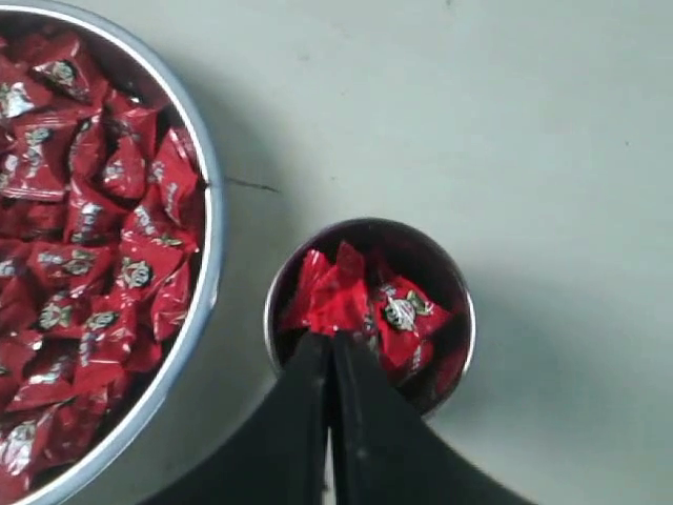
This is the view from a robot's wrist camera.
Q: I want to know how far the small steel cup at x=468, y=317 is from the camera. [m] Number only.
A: 0.165
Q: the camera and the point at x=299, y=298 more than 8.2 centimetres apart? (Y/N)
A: Y
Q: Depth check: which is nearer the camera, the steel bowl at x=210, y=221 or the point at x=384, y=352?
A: point at x=384, y=352
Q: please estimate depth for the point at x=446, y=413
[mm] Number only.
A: 228
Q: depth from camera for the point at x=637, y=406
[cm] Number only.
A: 22.6
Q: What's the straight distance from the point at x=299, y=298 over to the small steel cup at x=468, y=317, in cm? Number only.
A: 5.4
